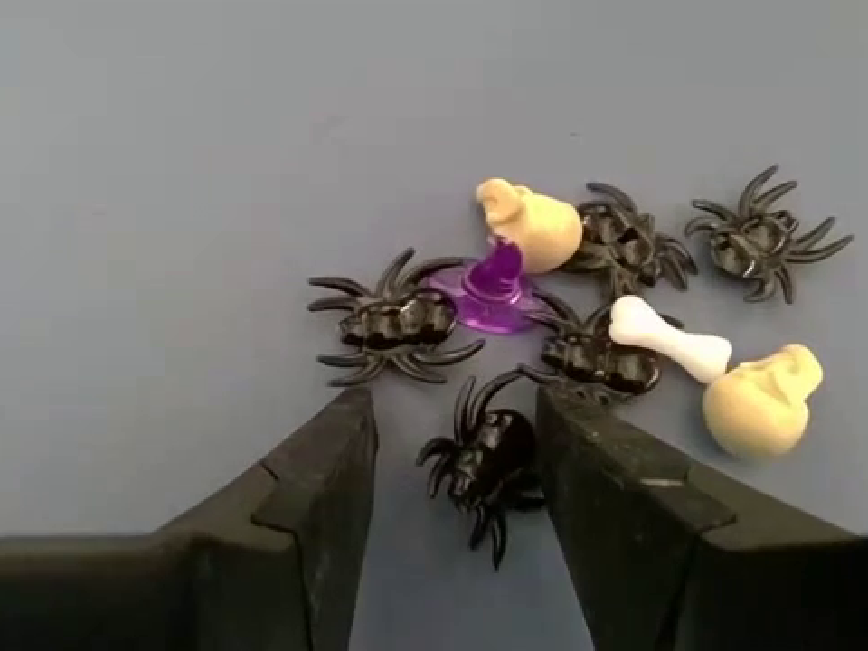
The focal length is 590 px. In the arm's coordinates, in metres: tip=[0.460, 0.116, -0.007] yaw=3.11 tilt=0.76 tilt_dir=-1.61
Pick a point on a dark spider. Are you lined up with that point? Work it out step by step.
Dark spider: at (754, 245)
Going straight down, the gripper lands at: (453, 425)
Gap right in the picture ≈ 0.063 m
Gap up in the picture ≈ 0.037 m
Picture right, in the arm's axes = (cos(yaw), sin(yaw)) = (cos(3.11), sin(3.11)) = (-1.000, 0.032)
Picture up, in the arm's axes = (-sin(yaw), cos(yaw)) = (-0.032, -1.000)
Move = gap right * picture right + gap up * picture up = 0.063 * (-1.000, 0.032) + 0.037 * (-0.032, -1.000) = (-0.064, -0.035) m
Goal = tip + move = (0.460, 0.116) + (-0.064, -0.035) = (0.396, 0.081) m
Length of the move = sqrt((-0.064)^2 + (-0.035)^2) = 0.073 m
Lined up (within 0.02 m)? 0.073 >= 0.02, so no
